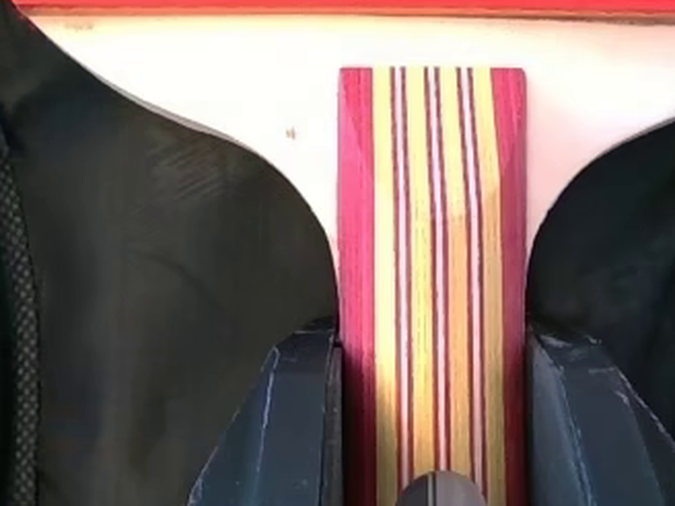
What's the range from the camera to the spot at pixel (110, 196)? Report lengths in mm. 129 millimeters from the camera.
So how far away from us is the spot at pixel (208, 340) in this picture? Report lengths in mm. Roughly 124 millimeters.
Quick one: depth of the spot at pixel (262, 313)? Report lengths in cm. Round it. The depth is 12 centimeters.
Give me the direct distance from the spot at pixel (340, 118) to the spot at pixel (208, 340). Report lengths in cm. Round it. Straight line: 4 centimeters.
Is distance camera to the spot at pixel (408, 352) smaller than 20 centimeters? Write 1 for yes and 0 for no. 1
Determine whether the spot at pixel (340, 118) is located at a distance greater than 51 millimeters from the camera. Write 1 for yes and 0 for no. 1
